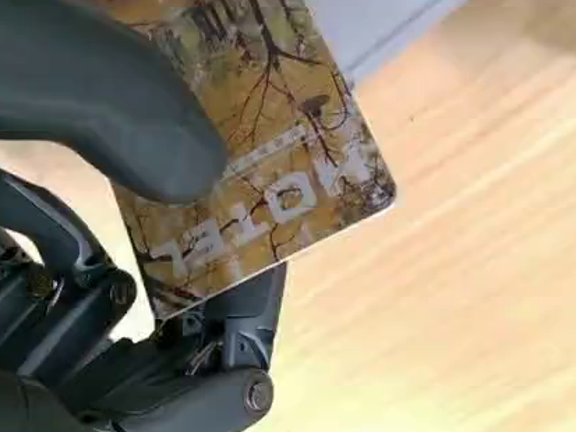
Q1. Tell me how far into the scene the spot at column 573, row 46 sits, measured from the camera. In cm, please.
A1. 19.7 cm

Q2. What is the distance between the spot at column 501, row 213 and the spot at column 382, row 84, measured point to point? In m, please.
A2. 0.071 m

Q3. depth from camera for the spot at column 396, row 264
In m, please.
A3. 0.231 m

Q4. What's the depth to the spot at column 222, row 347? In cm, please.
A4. 12.9 cm

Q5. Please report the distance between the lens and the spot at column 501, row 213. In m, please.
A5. 0.227 m

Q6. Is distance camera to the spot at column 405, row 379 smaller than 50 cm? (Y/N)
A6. Y

